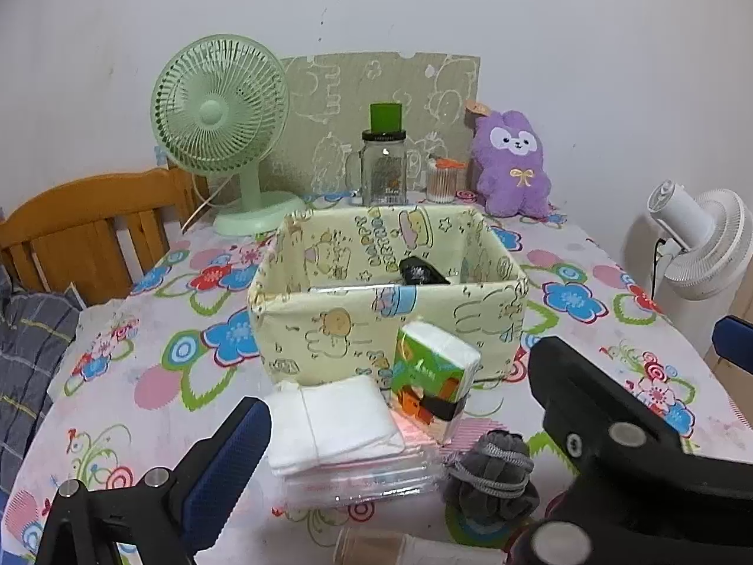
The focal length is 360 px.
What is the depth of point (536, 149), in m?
0.607
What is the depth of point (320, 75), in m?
0.577
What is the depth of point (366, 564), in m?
0.161
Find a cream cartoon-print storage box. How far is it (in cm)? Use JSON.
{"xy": [312, 336], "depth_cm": 24.1}
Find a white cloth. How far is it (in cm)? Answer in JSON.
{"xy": [341, 421], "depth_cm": 22.1}
